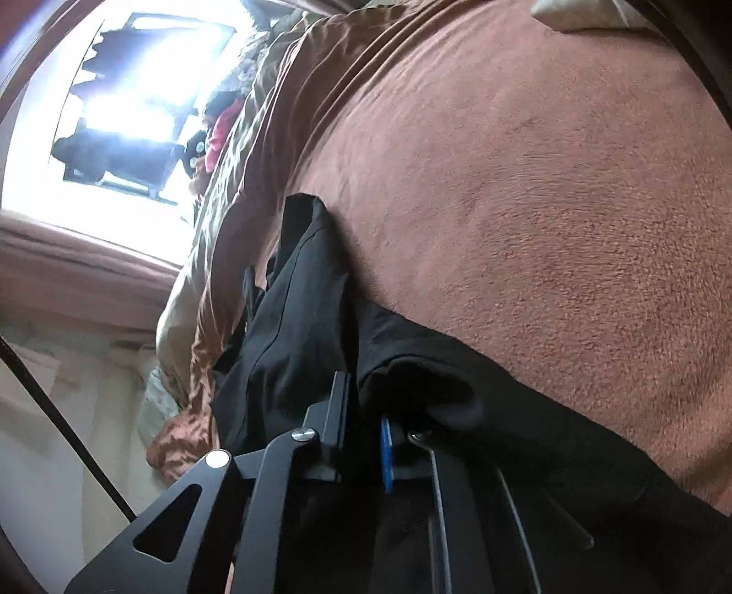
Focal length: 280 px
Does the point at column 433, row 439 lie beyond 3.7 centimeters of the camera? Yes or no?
yes

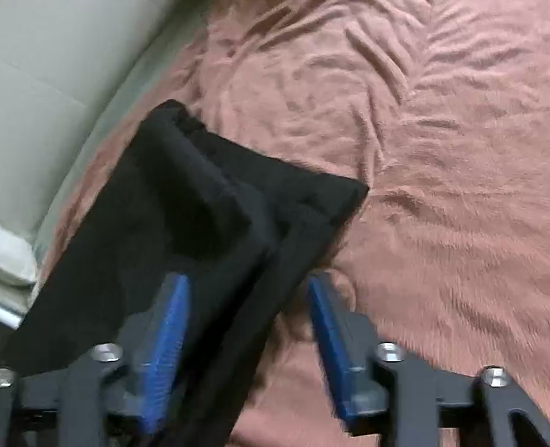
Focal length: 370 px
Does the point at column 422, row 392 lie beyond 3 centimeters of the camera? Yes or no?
yes

